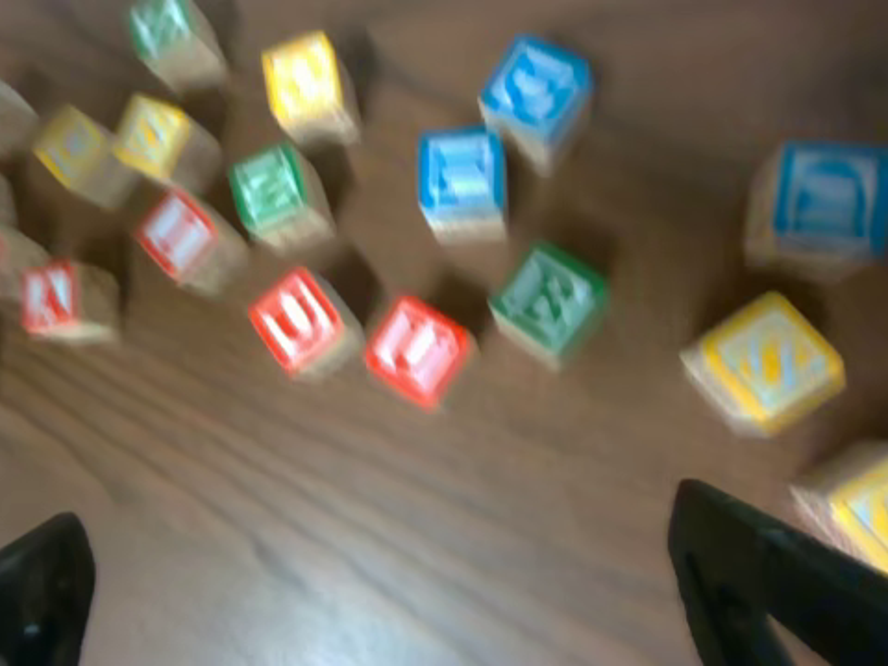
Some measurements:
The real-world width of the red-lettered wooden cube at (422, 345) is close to 3.3 cm.
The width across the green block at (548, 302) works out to 3.2 cm.
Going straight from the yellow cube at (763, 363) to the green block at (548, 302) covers 6.7 cm.
